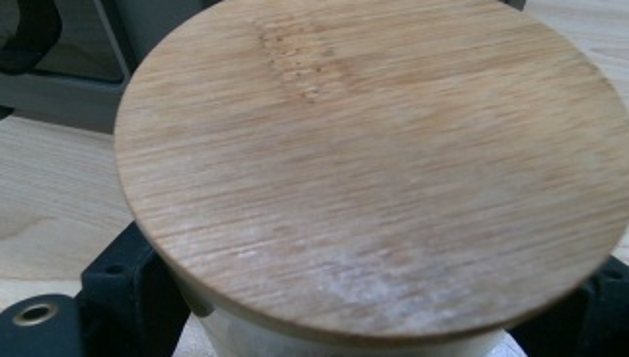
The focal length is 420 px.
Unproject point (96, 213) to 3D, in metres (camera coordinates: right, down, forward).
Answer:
(-0.080, 0.013, 0.153)

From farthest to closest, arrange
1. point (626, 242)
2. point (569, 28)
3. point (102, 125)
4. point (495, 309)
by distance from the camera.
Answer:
1. point (569, 28)
2. point (102, 125)
3. point (626, 242)
4. point (495, 309)

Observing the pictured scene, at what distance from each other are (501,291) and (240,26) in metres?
0.046

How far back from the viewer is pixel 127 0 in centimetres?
12.0

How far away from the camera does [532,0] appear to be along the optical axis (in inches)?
9.77

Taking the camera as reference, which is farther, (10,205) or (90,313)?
(10,205)

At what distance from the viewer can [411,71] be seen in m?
0.053

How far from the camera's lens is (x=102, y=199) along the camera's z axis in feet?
0.515

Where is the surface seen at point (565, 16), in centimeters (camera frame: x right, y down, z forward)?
(13.7, -8.8, 23.6)

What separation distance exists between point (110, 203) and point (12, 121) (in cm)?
7.5

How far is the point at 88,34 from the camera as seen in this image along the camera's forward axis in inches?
5.16

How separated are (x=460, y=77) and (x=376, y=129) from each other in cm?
1.4

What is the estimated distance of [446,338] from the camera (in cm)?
3.4

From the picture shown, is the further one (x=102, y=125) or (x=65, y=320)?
(x=102, y=125)

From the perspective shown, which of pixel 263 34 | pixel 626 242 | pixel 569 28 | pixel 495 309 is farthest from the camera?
pixel 569 28

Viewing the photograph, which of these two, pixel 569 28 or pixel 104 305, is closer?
pixel 104 305

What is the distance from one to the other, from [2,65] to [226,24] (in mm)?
110

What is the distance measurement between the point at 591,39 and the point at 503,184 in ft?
0.750

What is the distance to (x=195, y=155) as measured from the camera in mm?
44

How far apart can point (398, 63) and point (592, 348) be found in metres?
0.055

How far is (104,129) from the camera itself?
178mm

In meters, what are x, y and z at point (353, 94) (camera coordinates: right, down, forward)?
(0.005, -0.010, 0.050)

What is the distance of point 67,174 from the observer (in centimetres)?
16.5
